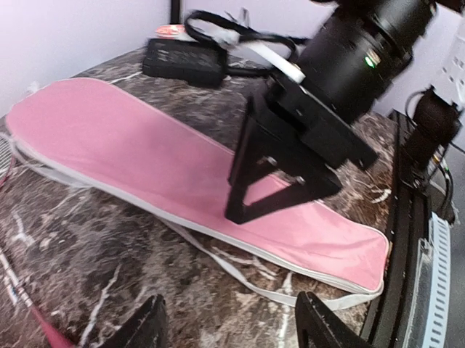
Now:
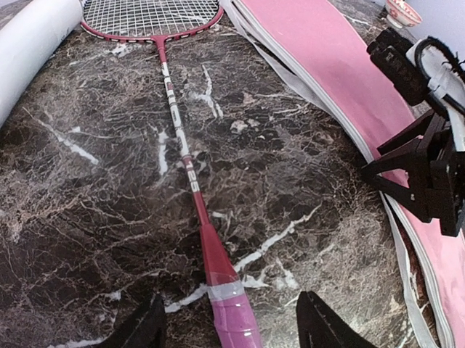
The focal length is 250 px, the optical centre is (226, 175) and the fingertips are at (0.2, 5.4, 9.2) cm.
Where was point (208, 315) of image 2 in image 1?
out of view
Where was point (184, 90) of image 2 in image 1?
[6, 238]
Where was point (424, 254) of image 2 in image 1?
[248, 244]
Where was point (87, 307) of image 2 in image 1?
out of view
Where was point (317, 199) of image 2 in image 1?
[116, 261]
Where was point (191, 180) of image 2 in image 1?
[25, 300]
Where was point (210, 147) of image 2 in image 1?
[34, 269]
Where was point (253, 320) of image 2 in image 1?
out of view
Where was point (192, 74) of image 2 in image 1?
[8, 222]
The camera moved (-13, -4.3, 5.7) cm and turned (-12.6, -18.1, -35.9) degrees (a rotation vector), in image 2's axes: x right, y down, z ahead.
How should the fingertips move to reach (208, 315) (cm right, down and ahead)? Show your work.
Same point in image 1: out of view, so can't triangulate
Depth by eye ≈ 15.1 cm
Right of the camera ≈ -1.2 cm
Down from the camera ≈ 9.6 cm
From the fingertips = (right, down, depth) − fingertips = (-1.2, 9.6, 15.1) − (0.2, 5.4, 9.2) = (-1.4, 4.2, 5.9) cm
Is that point where the fingertips would close? no
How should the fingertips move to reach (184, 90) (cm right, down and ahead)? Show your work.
Same point in image 1: (6, 238)
Lens distortion: too large to triangulate
Depth by eye ≈ 22.4 cm
Right of the camera ≈ -4.0 cm
Down from the camera ≈ -8.0 cm
From the fingertips = (right, down, depth) − fingertips = (-4.0, -8.0, 22.4) − (0.2, 5.4, 9.2) = (-4.2, -13.4, 13.2) cm
Is that point where the fingertips would close? no
